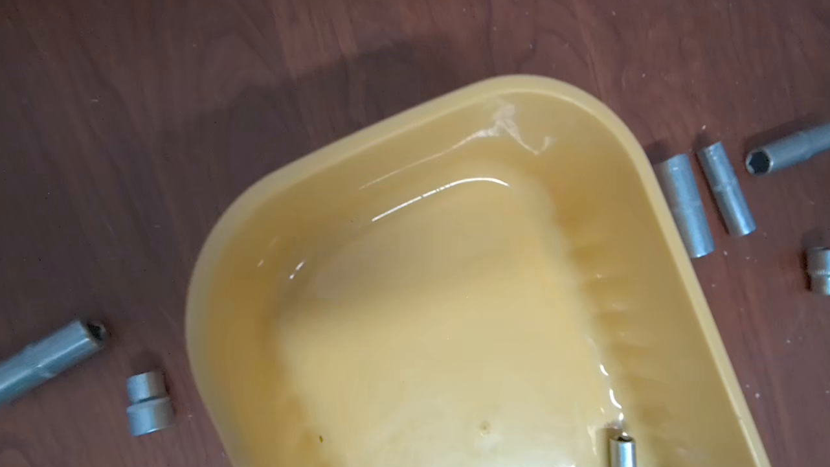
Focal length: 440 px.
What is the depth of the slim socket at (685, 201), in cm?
21.4
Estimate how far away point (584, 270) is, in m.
0.213
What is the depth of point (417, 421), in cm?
20.3
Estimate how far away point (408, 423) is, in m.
0.202
